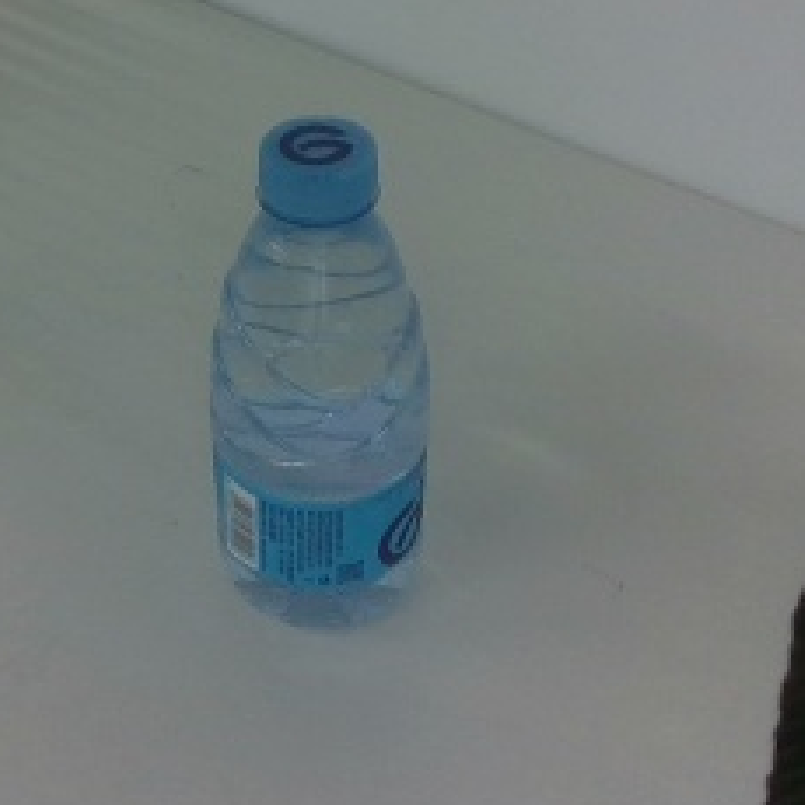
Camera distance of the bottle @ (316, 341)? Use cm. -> 43 centimetres
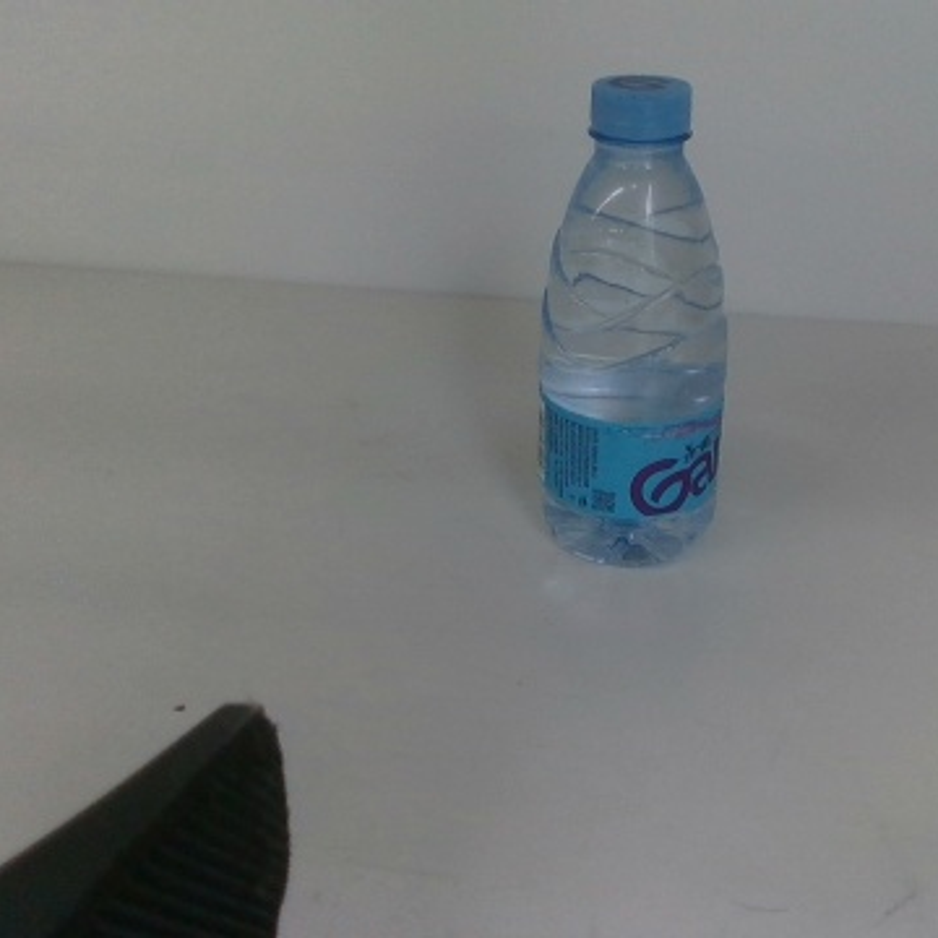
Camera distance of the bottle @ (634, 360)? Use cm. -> 38 centimetres
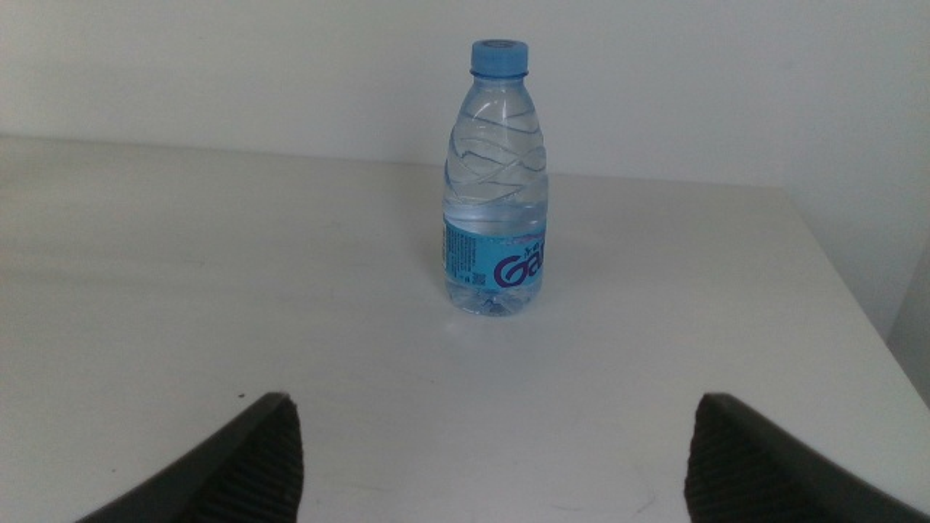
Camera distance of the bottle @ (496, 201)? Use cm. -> 38 centimetres
